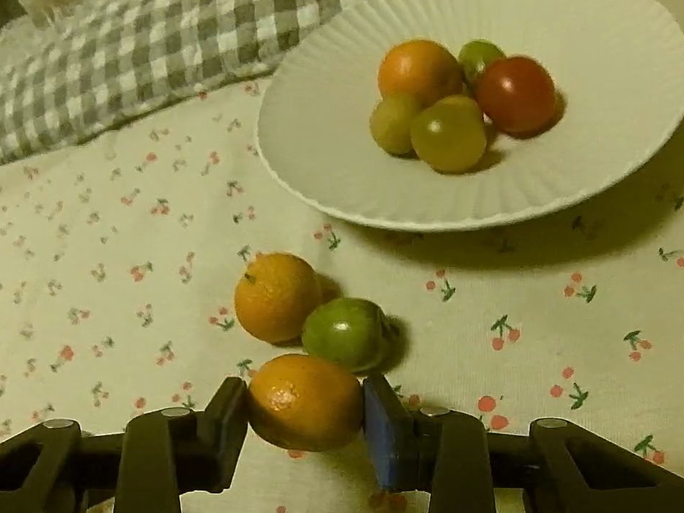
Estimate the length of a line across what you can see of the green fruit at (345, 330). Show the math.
Actual size ~ 3.2 cm
Edges: (309, 314), (389, 349)
Size in the image = sqrt((389 - 309)**2 + (349 - 314)**2) = 87 px
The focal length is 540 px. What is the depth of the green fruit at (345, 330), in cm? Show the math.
Depth = focal length * actual size / size in the image = 540 * 3.2 / 87 = 19.9 cm
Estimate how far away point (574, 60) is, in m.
0.23
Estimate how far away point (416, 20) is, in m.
0.29
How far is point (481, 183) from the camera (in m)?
0.20
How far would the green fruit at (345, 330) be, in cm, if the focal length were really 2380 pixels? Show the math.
Depth = focal length * actual size / size in the image = 2380 * 3.2 / 87 = 87.5 cm
